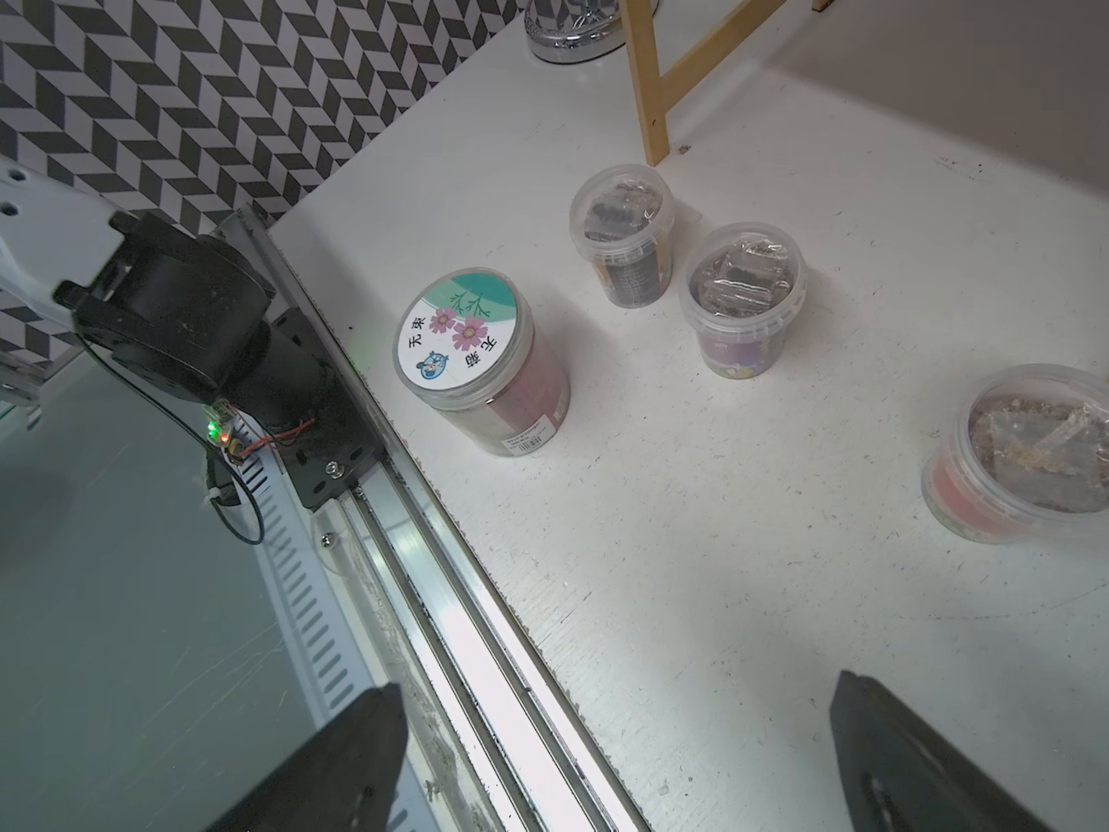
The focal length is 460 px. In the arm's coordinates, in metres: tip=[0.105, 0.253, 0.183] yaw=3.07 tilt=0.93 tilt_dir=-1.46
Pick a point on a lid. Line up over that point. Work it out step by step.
Lid: pixel (463, 333)
Spot straight below the gripper: (667, 686)
Gap right in the picture ≈ -0.093 m
Gap up in the picture ≈ 0.160 m
Picture right, in the arm's axes = (cos(yaw), sin(yaw)) = (cos(3.07), sin(3.07)) = (-0.997, 0.072)
Picture up, in the arm's axes = (-sin(yaw), cos(yaw)) = (-0.072, -0.997)
Move = gap right * picture right + gap up * picture up = -0.093 * (-0.997, 0.072) + 0.160 * (-0.072, -0.997) = (0.081, -0.166) m
Goal = tip + move = (0.105, 0.253) + (0.081, -0.166) = (0.186, 0.087) m
Length of the move = sqrt(0.081^2 + (-0.166)^2) = 0.185 m
Lined up before moving (within 0.02 m)? 0.185 >= 0.02, so no
